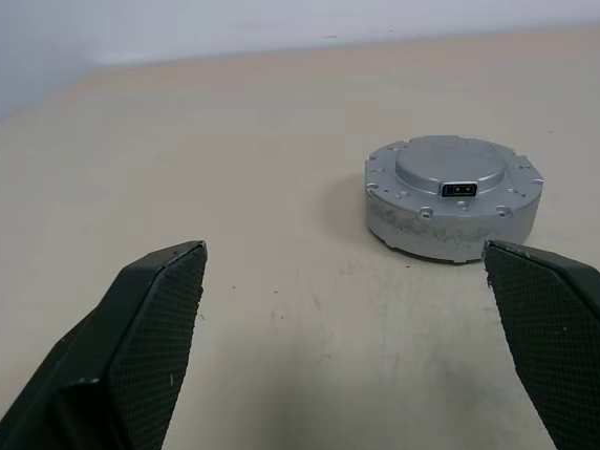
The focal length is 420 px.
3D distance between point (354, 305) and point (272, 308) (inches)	1.3
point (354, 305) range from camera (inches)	6.7
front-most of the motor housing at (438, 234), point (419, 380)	point (419, 380)
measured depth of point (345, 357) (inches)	5.9
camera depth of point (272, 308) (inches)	6.8
